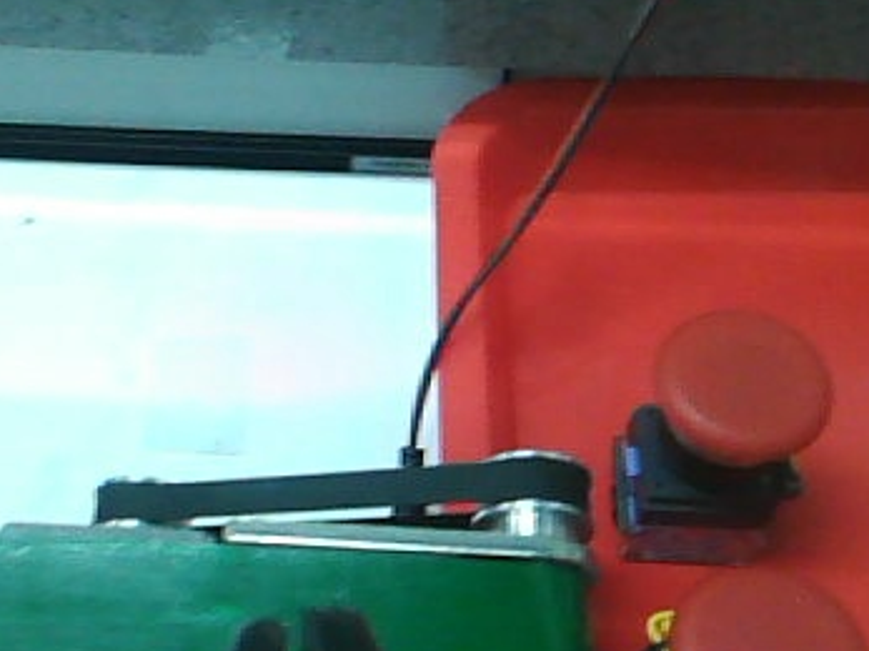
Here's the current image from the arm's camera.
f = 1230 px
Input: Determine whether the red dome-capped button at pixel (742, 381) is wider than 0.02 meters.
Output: Yes.
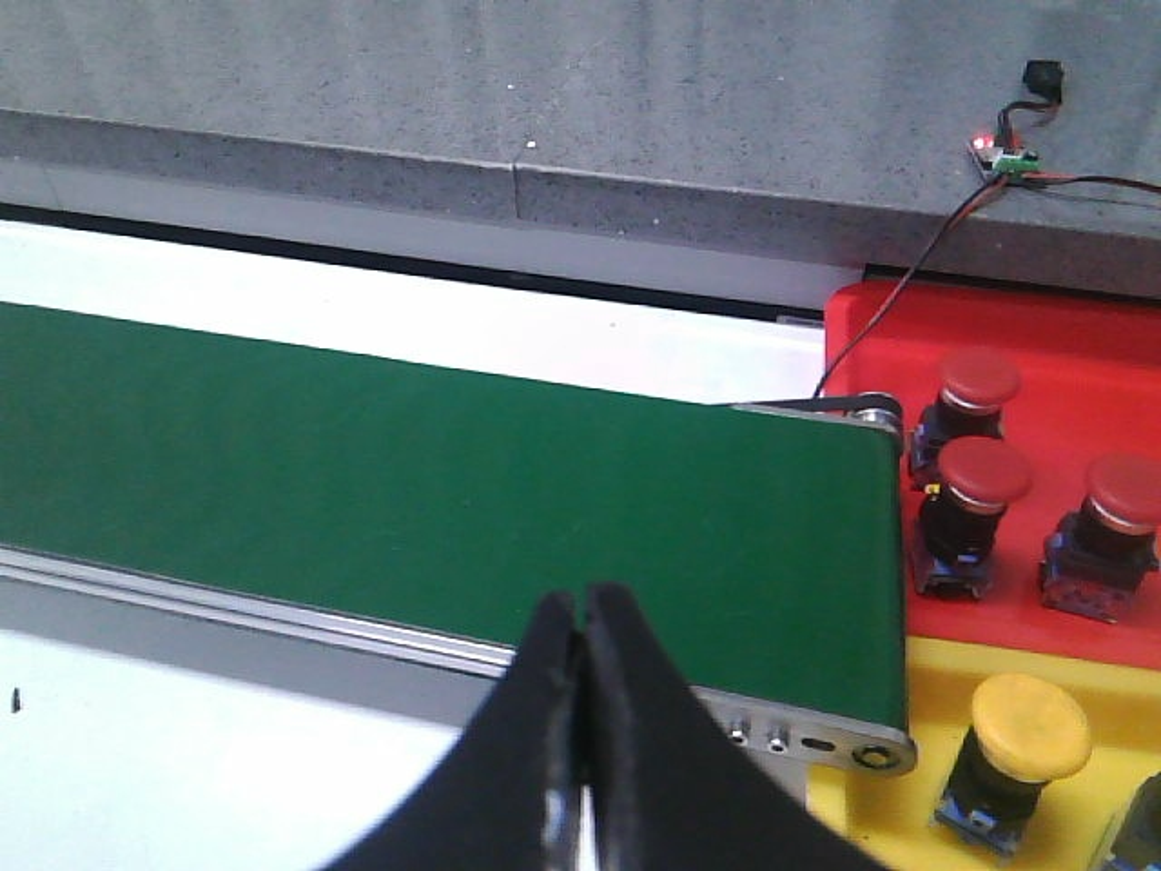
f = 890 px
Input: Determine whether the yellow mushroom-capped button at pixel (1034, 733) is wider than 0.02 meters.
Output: Yes.
